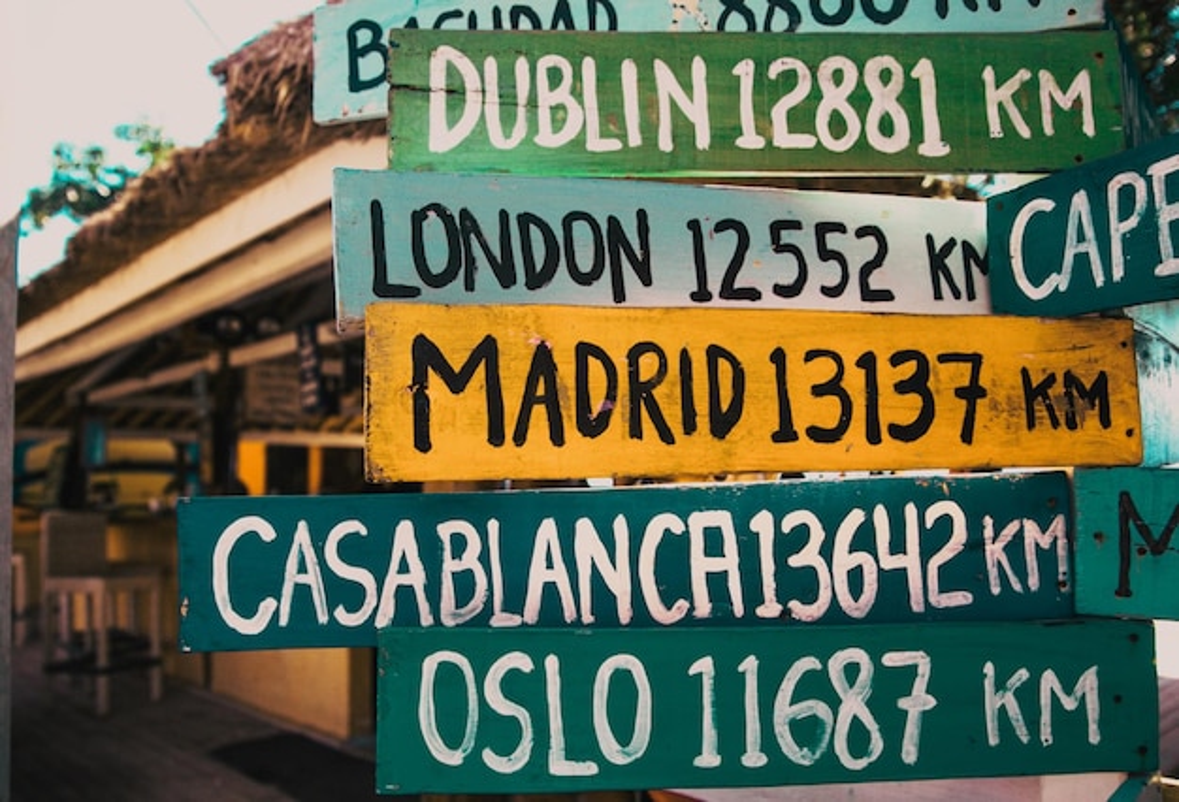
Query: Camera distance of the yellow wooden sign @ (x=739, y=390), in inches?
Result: Roughly 39.4 in from the viewpoint.
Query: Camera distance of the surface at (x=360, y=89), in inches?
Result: Roughly 46.0 in from the viewpoint.
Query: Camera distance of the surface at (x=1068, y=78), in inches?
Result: Roughly 43.0 in from the viewpoint.
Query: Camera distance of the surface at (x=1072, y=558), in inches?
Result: Roughly 41.2 in from the viewpoint.
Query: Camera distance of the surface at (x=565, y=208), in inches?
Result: Roughly 40.3 in from the viewpoint.
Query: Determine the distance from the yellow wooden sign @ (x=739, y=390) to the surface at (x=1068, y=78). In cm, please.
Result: Straight line: 40.8 cm.
